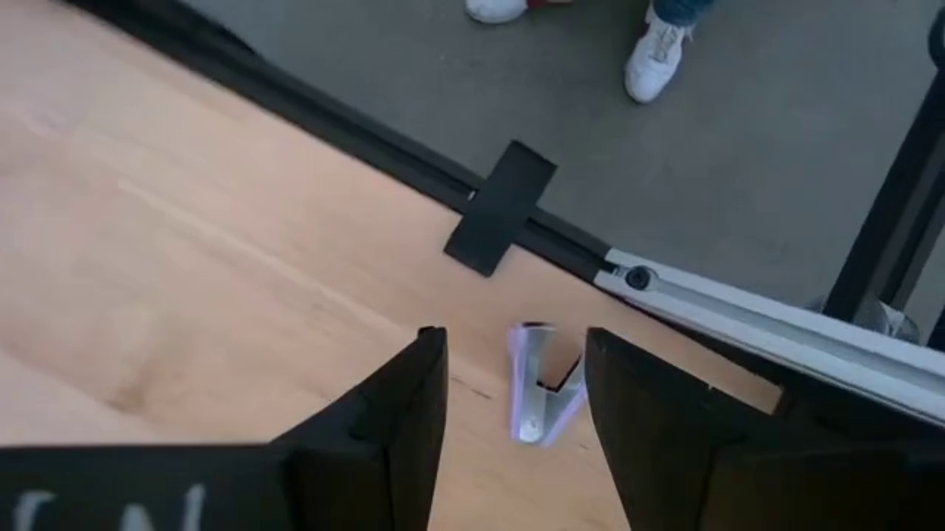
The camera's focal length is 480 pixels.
- horizontal and vertical fingertip correction for the purple staple remover at (547, 406): 0.8 inches right and 2.9 inches down
- TCP to the purple staple remover at (547, 406) along tool axis: 3.2 inches
